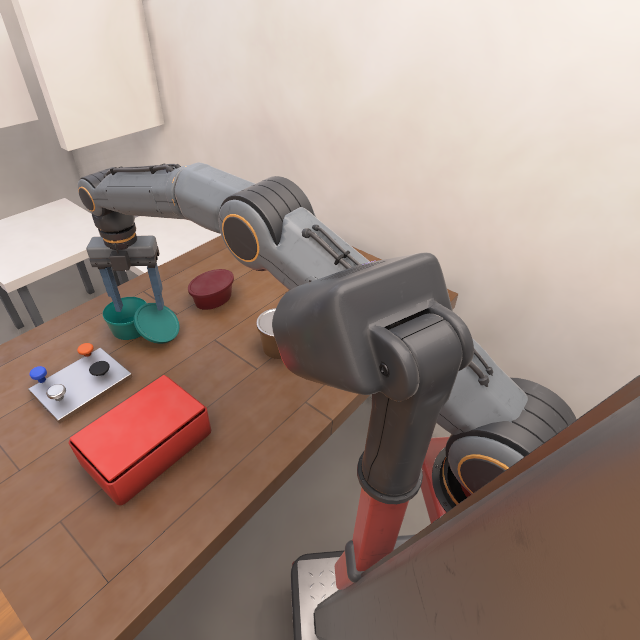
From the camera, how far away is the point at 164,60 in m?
1.683

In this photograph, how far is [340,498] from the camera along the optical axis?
1.576 meters

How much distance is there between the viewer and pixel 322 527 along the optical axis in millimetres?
1498

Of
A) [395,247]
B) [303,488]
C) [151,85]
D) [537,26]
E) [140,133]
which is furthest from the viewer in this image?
[140,133]

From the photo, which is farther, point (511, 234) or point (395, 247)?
point (395, 247)

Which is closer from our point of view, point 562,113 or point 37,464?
point 37,464

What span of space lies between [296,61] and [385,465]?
1.313 metres

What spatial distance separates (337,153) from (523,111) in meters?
0.550

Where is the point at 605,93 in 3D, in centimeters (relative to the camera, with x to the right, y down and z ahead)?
(56.0, -44.4, 89.9)

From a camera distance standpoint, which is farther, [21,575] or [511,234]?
[511,234]

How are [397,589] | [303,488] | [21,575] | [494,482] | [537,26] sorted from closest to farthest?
[494,482]
[397,589]
[21,575]
[537,26]
[303,488]

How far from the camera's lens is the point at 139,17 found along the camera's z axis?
1.622 meters

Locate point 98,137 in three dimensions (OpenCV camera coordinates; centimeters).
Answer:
(-81.8, -67.4, 169.3)

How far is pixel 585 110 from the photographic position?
933 millimetres

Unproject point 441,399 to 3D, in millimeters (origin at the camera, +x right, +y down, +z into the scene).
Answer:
(74, 48, 278)

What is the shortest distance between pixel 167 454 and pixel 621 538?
2.622 feet

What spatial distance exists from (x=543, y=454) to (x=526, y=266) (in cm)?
116.8

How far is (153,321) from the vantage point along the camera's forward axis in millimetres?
1048

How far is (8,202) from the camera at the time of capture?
7.948ft

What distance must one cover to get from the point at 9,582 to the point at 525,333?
4.080 ft

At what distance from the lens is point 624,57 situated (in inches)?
33.61

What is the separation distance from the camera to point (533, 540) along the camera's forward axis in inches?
4.55

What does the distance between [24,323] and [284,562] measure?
1.688 meters
